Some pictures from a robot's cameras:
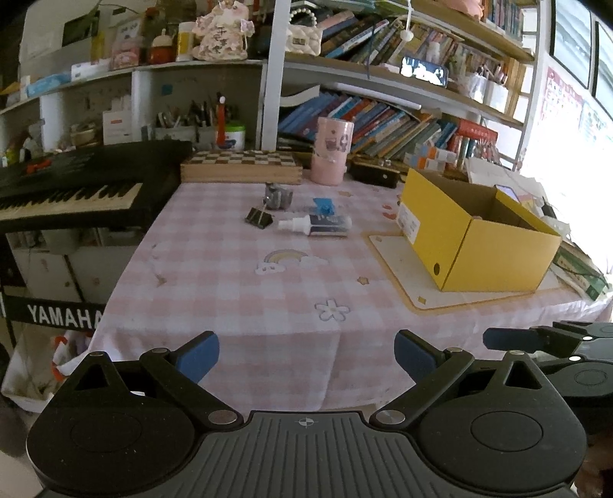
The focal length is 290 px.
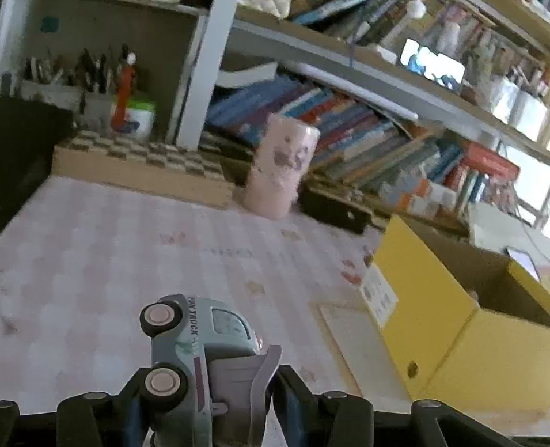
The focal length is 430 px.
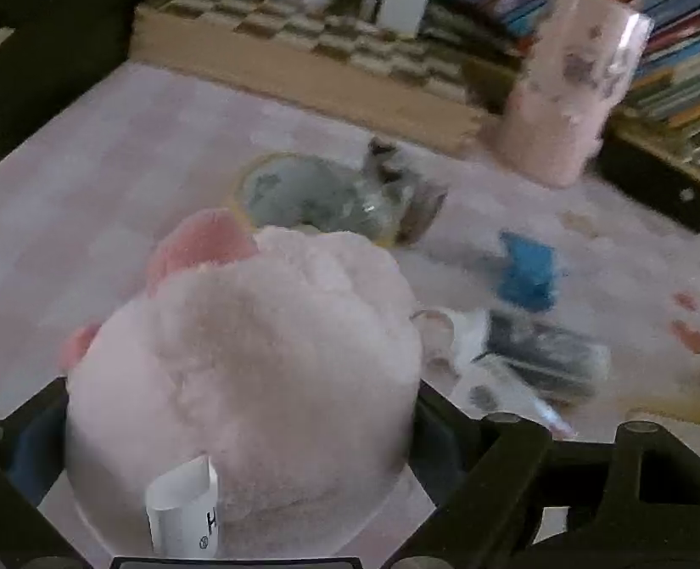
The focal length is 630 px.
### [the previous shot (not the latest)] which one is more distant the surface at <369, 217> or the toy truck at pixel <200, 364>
The surface at <369, 217>, I'd say.

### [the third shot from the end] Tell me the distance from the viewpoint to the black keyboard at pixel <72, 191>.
Looks like 19.4 inches.

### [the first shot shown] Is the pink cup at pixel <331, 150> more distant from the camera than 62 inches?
no

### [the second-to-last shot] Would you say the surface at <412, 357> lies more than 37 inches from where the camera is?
no

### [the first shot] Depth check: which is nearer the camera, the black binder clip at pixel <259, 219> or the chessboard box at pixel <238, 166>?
The closer one is the black binder clip.

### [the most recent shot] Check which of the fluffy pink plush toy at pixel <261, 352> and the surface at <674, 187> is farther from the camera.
My answer is the surface at <674, 187>.

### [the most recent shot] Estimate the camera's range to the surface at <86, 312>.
That's 10.0 inches.

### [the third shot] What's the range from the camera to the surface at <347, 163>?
Estimated at 16.9 inches.

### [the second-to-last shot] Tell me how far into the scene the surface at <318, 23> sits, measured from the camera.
33.0 inches or so.

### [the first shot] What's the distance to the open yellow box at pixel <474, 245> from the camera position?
It's about 13.1 inches away.

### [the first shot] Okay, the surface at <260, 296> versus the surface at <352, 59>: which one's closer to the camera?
the surface at <260, 296>

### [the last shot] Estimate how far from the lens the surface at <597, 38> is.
Approximately 17.4 inches.

